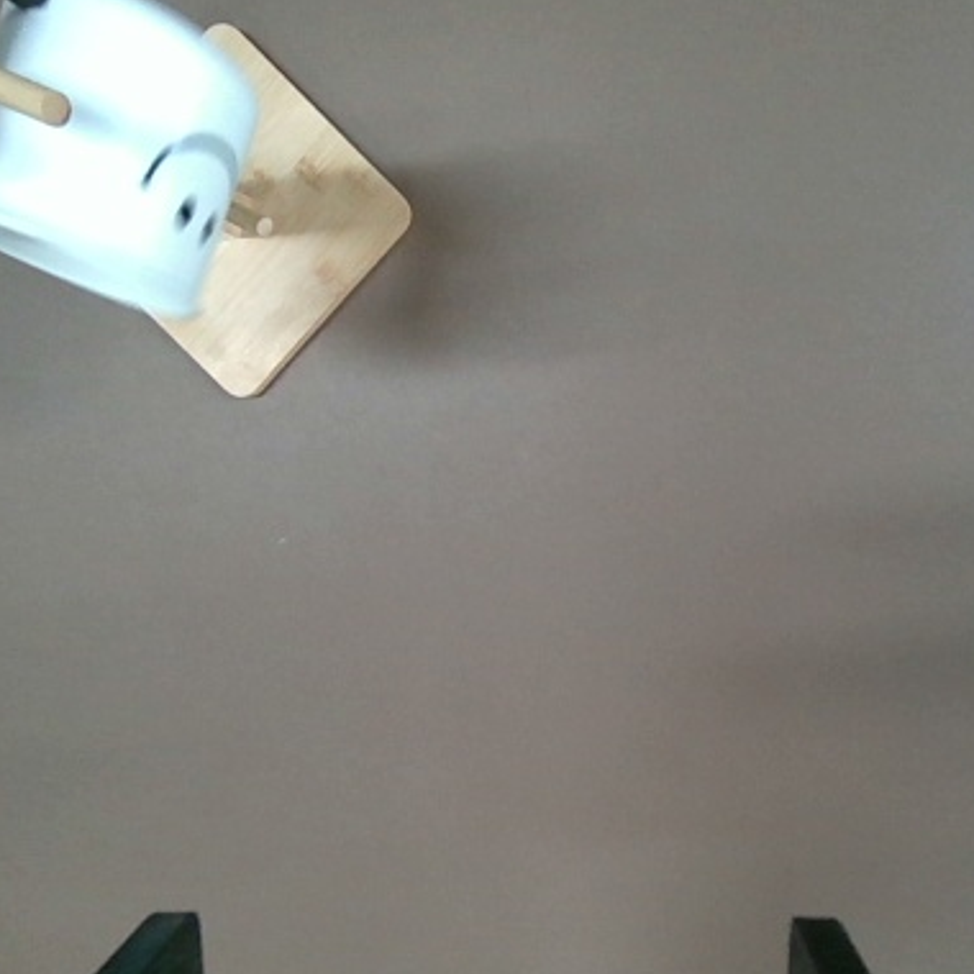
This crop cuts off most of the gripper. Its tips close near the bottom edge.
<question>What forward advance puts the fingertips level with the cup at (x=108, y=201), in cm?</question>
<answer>17.7 cm</answer>
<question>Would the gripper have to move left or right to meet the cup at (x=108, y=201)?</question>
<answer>left</answer>
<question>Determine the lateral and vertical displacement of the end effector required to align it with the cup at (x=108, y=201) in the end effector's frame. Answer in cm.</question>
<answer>left 13.9 cm and up 17.7 cm</answer>
